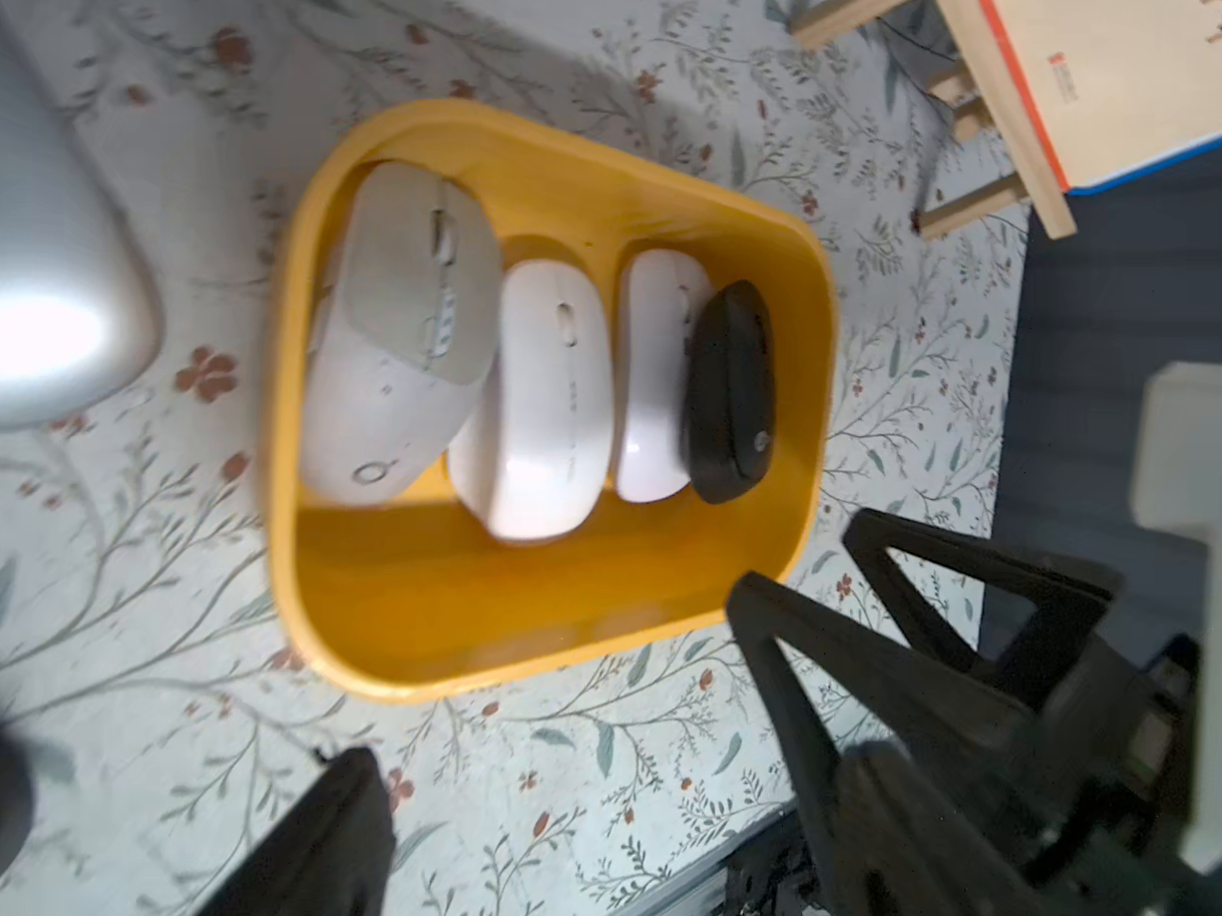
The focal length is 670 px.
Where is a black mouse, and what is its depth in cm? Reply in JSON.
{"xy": [733, 385], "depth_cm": 28.4}
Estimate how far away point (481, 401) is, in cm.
24.2
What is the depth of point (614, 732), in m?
0.34
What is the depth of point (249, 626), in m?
0.23
